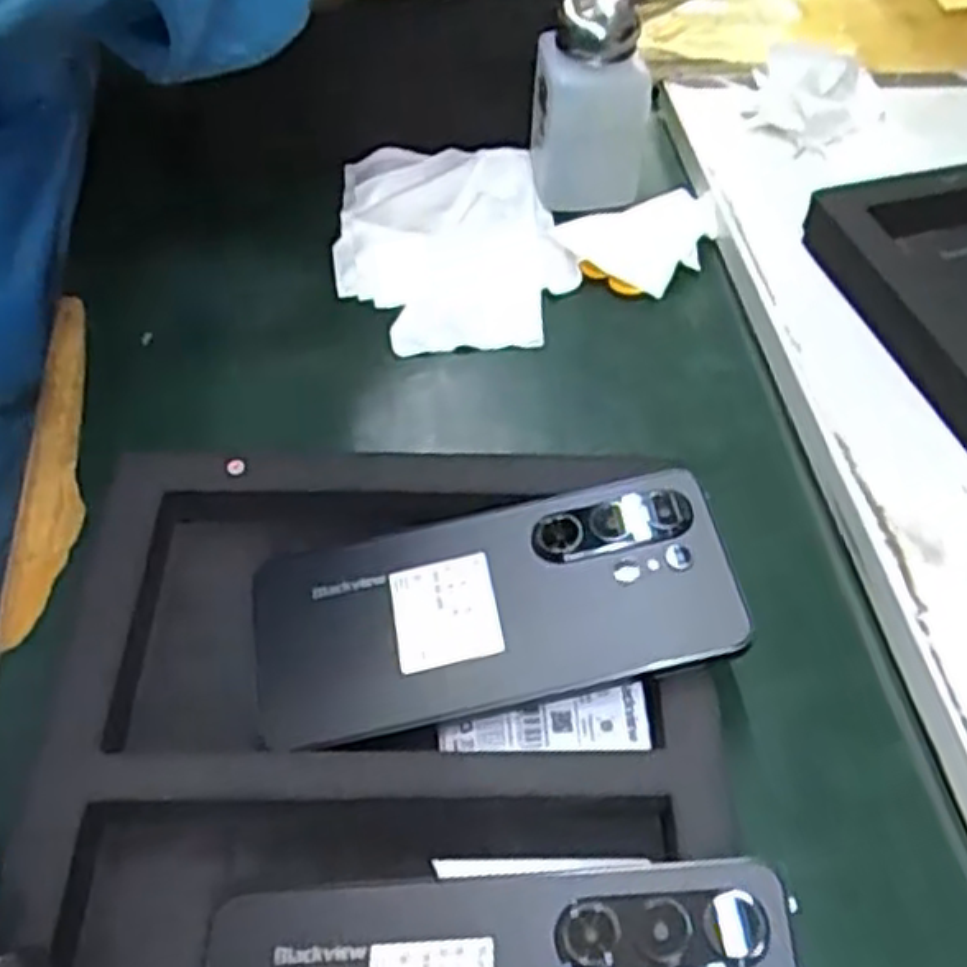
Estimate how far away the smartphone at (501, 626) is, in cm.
36.9
